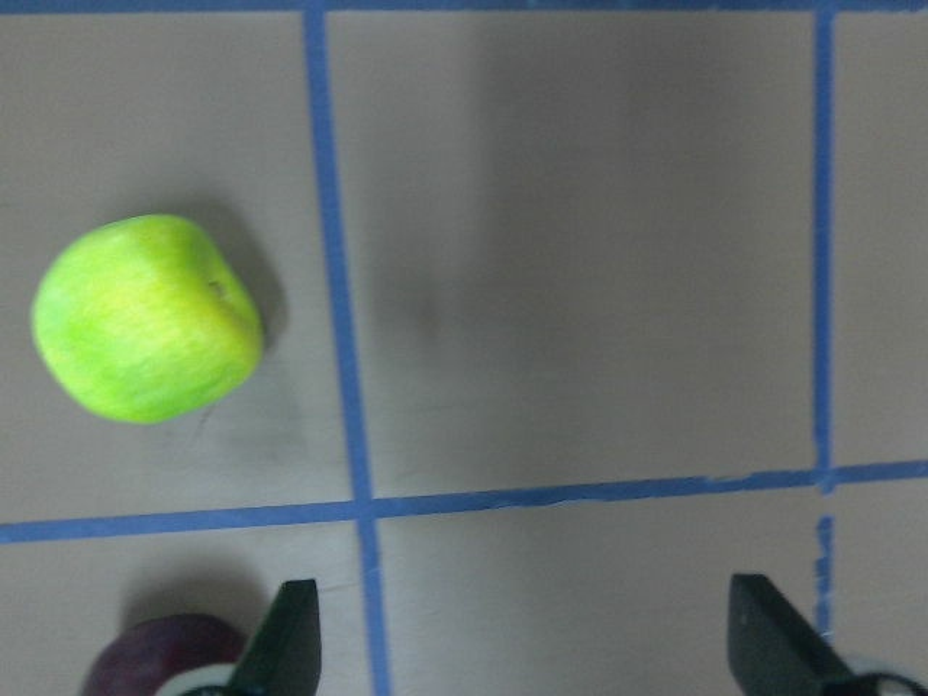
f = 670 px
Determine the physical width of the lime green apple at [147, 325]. 8 cm or so.
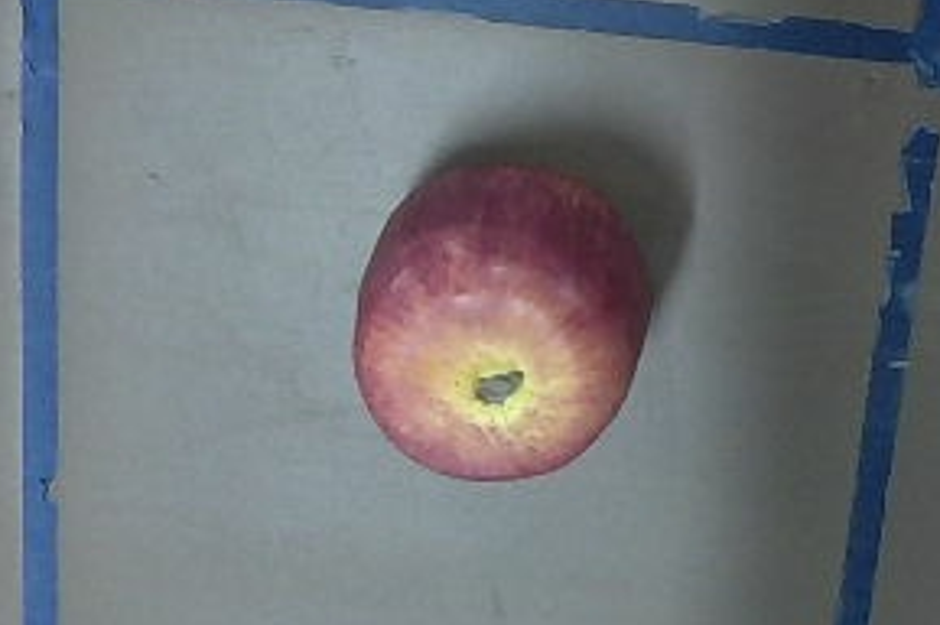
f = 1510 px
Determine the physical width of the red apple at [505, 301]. 7 cm or so.
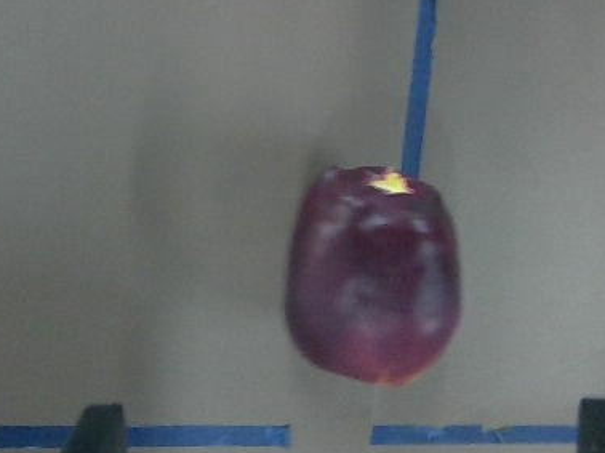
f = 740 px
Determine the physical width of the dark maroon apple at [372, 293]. 7 cm or so.
